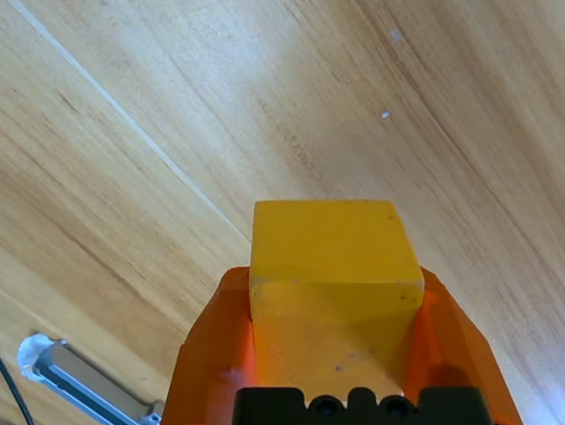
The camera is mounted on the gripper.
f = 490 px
is the yellow cube at (334, 272) more distant from the lens than the spot at pixel (16, 224)
Answer:
no
is the spot at pixel (504, 212) more distant from the lens than the spot at pixel (42, 408)
Answer:
no
is the spot at pixel (137, 380) more distant from the lens than the spot at pixel (502, 221)
Answer:
yes
Depth to the spot at pixel (436, 193), please.
Answer:
From the viewpoint of this photo, the spot at pixel (436, 193) is 211 millimetres away.
Kindly provide the distance between the yellow cube at (334, 272) and the spot at pixel (502, 221).
Answer:
Between the yellow cube at (334, 272) and the spot at pixel (502, 221), the distance is 133 millimetres.
